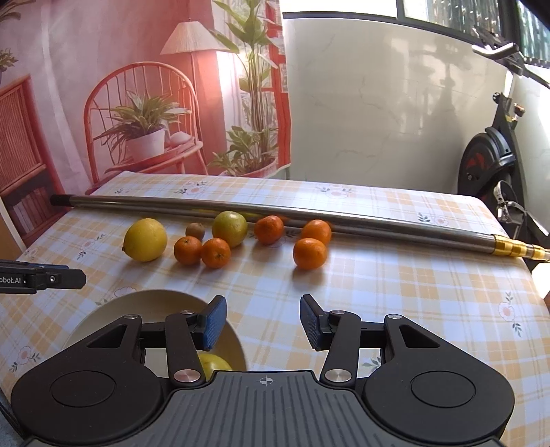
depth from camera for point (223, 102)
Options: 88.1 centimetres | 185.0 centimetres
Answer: 88.1 centimetres
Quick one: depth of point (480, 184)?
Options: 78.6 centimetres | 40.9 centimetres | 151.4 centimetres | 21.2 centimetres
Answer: 78.6 centimetres
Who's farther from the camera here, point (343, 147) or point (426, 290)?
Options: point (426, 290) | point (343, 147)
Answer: point (343, 147)
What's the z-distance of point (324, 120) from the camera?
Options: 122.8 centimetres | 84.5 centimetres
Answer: 122.8 centimetres
